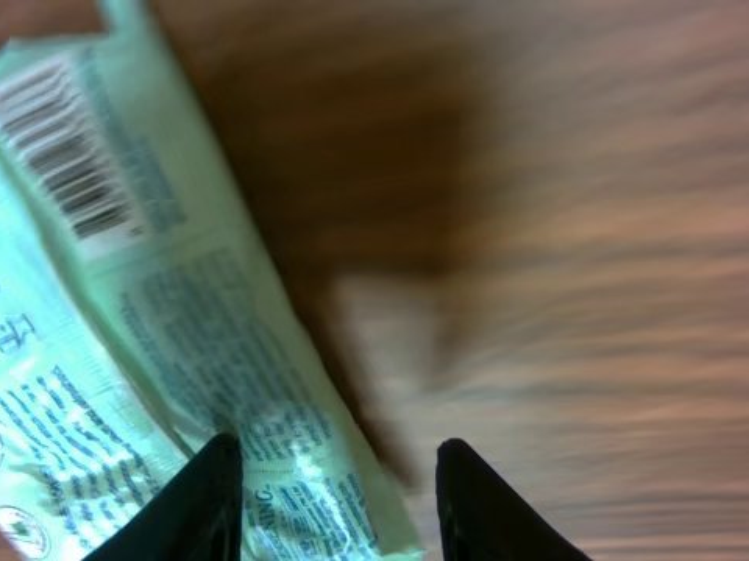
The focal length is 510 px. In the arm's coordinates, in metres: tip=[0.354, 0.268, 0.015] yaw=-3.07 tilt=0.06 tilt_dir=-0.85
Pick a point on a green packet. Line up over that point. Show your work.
Green packet: pixel (83, 337)
Where the gripper would land: (357, 398)
Offset right in the picture ≈ -0.045 m
Offset up in the picture ≈ 0.027 m
Picture right, in the arm's axes = (cos(yaw), sin(yaw)) = (cos(-3.07), sin(-3.07)) = (-0.997, -0.072)
Picture up, in the arm's axes = (-sin(yaw), cos(yaw)) = (0.072, -0.997)
Move = offset right * picture right + offset up * picture up = -0.045 * (-0.997, -0.072) + 0.027 * (0.072, -0.997) = (0.047, -0.024) m
Goal = tip + move = (0.354, 0.268) + (0.047, -0.024) = (0.401, 0.244) m
Length of the move = sqrt(0.047^2 + (-0.024)^2) = 0.053 m
Lined up already (within 0.02 m)? 0.053 >= 0.02, so no
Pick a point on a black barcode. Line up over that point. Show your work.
Black barcode: pixel (24, 123)
Where the gripper would land: (357, 398)
Offset right in the picture ≈ -0.048 m
Offset up in the picture ≈ 0.062 m
Picture right, in the arm's axes = (cos(yaw), sin(yaw)) = (cos(-3.07), sin(-3.07)) = (-0.997, -0.072)
Picture up, in the arm's axes = (-sin(yaw), cos(yaw)) = (0.072, -0.997)
Move = offset right * picture right + offset up * picture up = -0.048 * (-0.997, -0.072) + 0.062 * (0.072, -0.997) = (0.052, -0.058) m
Goal = tip + move = (0.354, 0.268) + (0.052, -0.058) = (0.406, 0.210) m
Length of the move = sqrt(0.052^2 + (-0.058)^2) = 0.078 m
Lined up already (within 0.02 m)? 0.078 >= 0.02, so no
